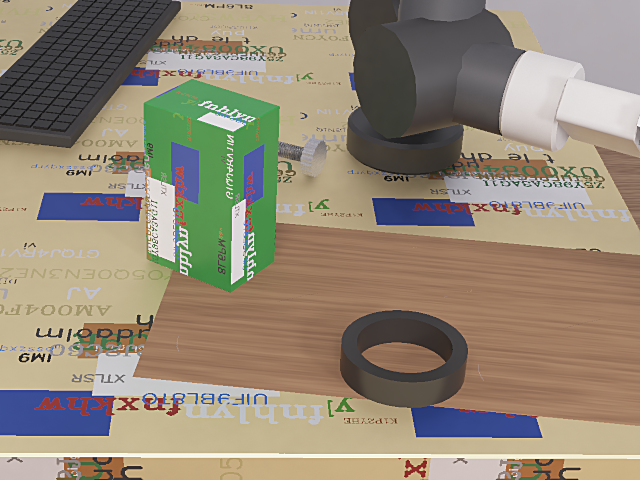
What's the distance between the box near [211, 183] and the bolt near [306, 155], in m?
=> 0.24 m.
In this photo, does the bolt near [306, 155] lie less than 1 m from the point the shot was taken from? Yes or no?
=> No.
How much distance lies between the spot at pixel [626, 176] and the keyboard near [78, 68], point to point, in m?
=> 1.92 m.
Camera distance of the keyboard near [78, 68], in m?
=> 1.49 m.
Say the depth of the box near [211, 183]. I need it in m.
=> 1.08 m.
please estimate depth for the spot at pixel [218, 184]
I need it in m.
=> 1.08 m.
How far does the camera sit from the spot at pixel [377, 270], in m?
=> 1.17 m.
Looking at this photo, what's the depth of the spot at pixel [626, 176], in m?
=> 3.12 m.
